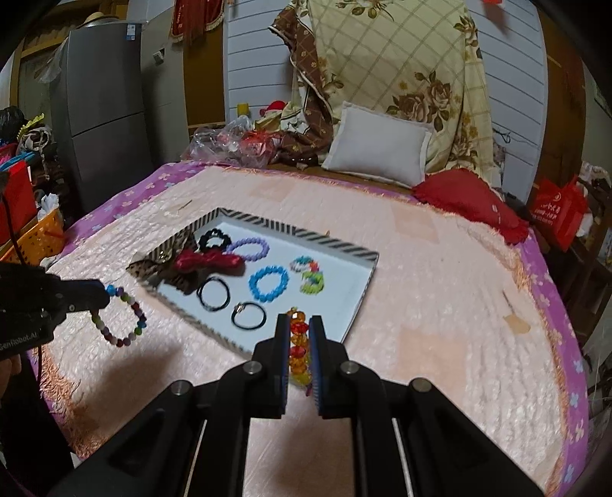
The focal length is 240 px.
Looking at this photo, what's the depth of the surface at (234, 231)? 0.446 m
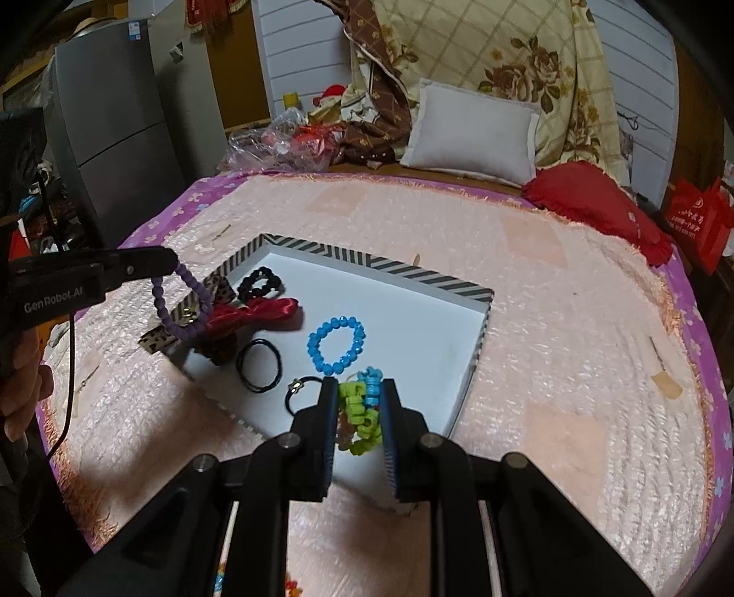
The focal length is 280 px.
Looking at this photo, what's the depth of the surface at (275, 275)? 0.351 m
